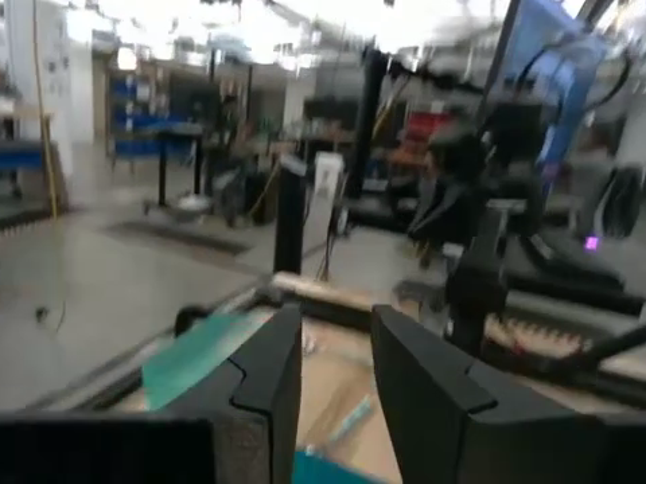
The distance from the camera to the surface at x=116, y=62 is 541 centimetres.
Straight-line distance, the surface at x=320, y=137 to the surface at x=128, y=186: 266 centimetres.
The z-distance from the camera to the surface at x=320, y=137 is 599 centimetres.
In camera coordinates, the surface at x=246, y=135 has a depth of 536 centimetres.
The camera's distance to the surface at x=69, y=207 comes out to 452 centimetres.
The z-distance from the camera to the surface at x=7, y=358 is 193 centimetres.
